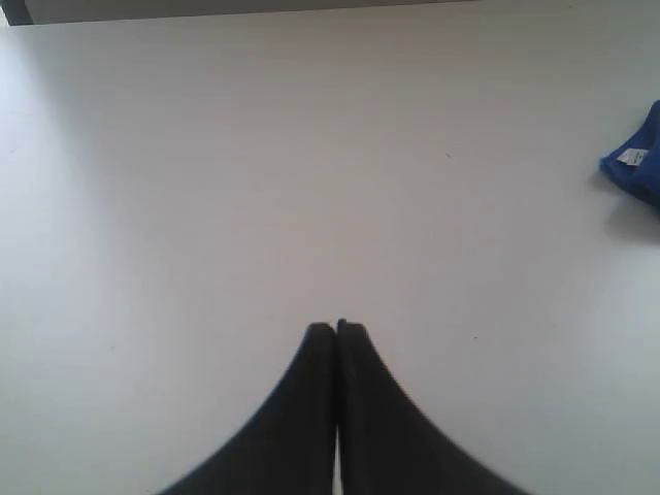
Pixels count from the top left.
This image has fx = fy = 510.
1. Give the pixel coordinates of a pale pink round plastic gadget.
Not in this picture
